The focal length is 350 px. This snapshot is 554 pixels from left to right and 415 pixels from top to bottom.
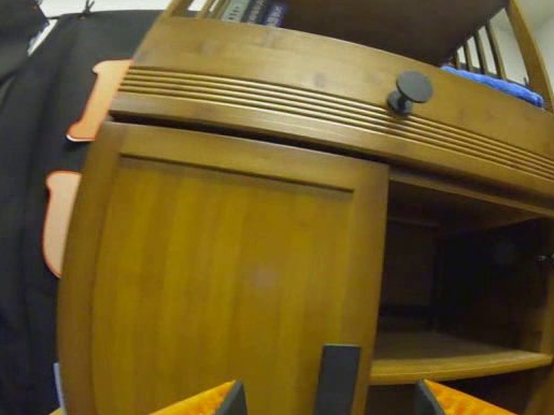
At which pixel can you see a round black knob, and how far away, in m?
(411, 88), 0.289 m

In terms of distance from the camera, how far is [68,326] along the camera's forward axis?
0.241 m

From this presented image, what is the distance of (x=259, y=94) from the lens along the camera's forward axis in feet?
1.023

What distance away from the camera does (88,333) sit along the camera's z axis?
0.244 m

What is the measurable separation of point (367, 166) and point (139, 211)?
20.5 centimetres

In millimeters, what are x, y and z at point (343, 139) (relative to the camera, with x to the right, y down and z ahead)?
(60, -71, 305)

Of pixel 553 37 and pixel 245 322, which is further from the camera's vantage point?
pixel 553 37

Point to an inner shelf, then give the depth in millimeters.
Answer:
[443,358], 336 millimeters

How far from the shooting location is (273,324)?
268 mm

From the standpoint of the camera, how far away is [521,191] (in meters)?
0.321

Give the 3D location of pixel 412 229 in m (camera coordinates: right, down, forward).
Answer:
(0.274, 0.051, 0.658)

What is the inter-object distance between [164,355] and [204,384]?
0.044m

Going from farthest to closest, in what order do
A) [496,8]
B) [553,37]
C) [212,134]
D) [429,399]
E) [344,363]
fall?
1. [553,37]
2. [496,8]
3. [212,134]
4. [344,363]
5. [429,399]

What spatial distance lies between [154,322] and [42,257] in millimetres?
724

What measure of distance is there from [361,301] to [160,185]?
0.204 m

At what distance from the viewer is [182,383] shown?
0.248 meters

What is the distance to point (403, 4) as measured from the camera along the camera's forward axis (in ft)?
2.083

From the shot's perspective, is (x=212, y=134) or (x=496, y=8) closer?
(x=212, y=134)

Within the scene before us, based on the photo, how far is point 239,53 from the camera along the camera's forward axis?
1.071 ft
